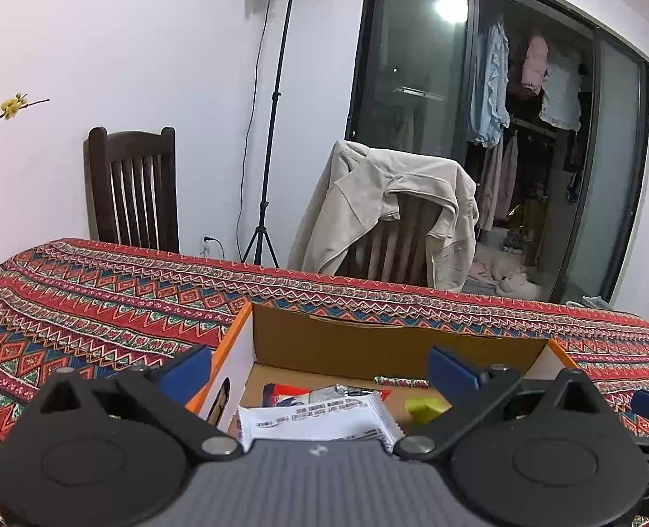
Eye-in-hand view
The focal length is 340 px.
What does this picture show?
A gripper reaches toward an open box of small packets on a table with a red patterned cloth, with two slatted chairs, a black tripod stand and a wardrobe of hanging clothes behind.
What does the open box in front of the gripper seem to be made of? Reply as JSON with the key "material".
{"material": "cardboard"}
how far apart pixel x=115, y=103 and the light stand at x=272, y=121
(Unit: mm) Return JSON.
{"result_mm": 994}
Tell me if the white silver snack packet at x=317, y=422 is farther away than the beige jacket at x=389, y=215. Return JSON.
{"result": false}
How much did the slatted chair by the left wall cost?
The photo can't tell us what the chair cost.
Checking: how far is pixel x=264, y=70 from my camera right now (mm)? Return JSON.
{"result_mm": 1467}
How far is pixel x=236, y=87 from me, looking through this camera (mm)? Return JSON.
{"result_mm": 1390}
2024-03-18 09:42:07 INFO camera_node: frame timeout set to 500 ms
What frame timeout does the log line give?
500 ms
